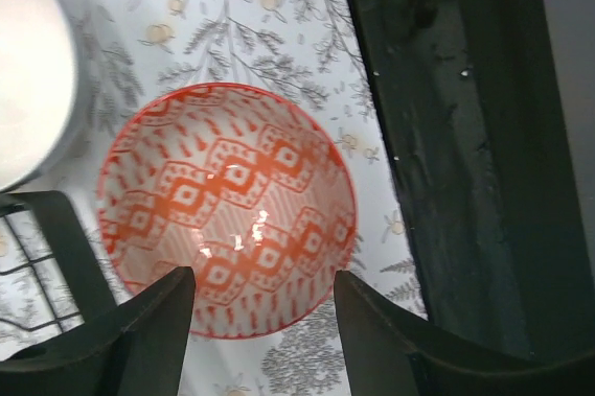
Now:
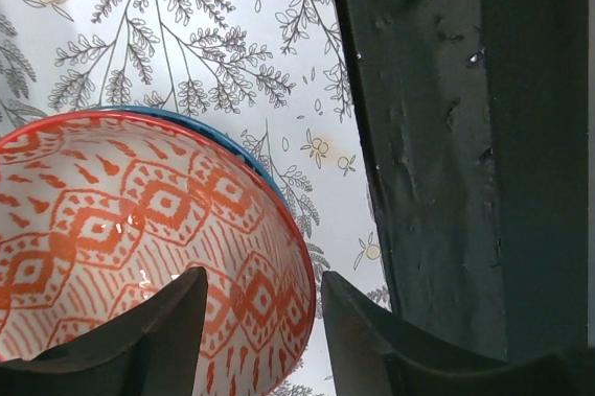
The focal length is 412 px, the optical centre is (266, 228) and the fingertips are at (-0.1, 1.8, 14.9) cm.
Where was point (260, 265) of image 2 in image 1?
[310, 216]
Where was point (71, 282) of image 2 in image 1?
[165, 235]
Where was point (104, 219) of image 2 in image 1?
[191, 188]
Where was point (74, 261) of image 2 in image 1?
[168, 219]
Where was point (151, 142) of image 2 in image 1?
[233, 121]
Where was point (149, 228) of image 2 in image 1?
[224, 195]
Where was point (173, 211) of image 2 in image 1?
[243, 180]
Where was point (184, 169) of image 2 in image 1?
[254, 144]
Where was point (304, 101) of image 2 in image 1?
[337, 107]
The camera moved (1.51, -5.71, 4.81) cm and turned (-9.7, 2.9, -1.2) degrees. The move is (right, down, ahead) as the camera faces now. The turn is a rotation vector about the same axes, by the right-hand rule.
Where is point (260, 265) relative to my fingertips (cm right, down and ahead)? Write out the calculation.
Match in image 1: (310, 216)
Lens distortion: small
Without the rotation = (310, 216) rotated by (9.7, -2.9, 1.2) degrees = (291, 146)
Parallax in y = 146 − 265 = -119 px
Pixels from centre = 146 − 228 = -82 px
Depth = (focal length × move down − pixels from centre × move ahead) / parallax = (412 × (-5.71) − (-82) × 4.81) / (-119) = (-2352.52 − (-394.42)) / (-119) = -1958.1 / (-119) = 16.5 cm
Right of the camera = (x − centre x) × depth / focal length = (260 − 266) × 16.5 / 412 = -0.2 cm
Down from the camera = (y − centre y) × depth / focal length = (265 − 228) × 16.5 / 412 = 1.5 cm
From the fingertips = (right, down, depth) − fingertips = (-0.2, 1.5, 16.5) − (-0.1, 1.8, 14.9) = (-0.1, -0.3, 1.6) cm
Is that point where the fingertips would close? maybe
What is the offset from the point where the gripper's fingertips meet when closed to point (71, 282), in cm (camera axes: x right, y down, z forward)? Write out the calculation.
Match in image 1: (165, 235)
Lens distortion: small
Without the rotation = (165, 235) rotated by (9.7, -2.9, 1.2) degrees = (142, 162)
Parallax in y = 162 − 282 = -120 px
Pixels from centre = 162 − 228 = -66 px
Depth = (focal length × move down − pixels from centre × move ahead) / parallax = (412 × (-5.71) − (-66) × 4.81) / (-120) = (-2352.52 − (-317.46)) / (-120) = -2035.06 / (-120) = 17.0 cm
Right of the camera = (x − centre x) × depth / focal length = (71 − 266) × 17.0 / 412 = -8.0 cm
Down from the camera = (y − centre y) × depth / focal length = (282 − 228) × 17.0 / 412 = 2.2 cm
From the fingertips = (right, down, depth) − fingertips = (-8.0, 2.2, 17.0) − (-0.1, 1.8, 14.9) = (-7.9, 0.4, 2.1) cm
Is that point where the fingertips would close? no
